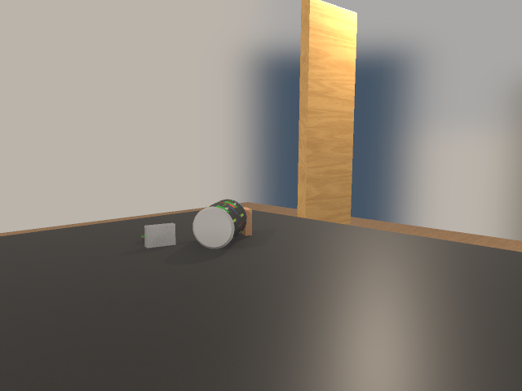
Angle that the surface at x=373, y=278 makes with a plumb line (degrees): 90°
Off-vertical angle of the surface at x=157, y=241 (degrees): 0°
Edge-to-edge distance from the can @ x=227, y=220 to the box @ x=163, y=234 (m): 0.037 metres
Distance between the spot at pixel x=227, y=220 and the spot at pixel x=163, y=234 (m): 0.121 metres
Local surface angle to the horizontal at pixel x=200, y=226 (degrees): 90°
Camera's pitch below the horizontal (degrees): 7°
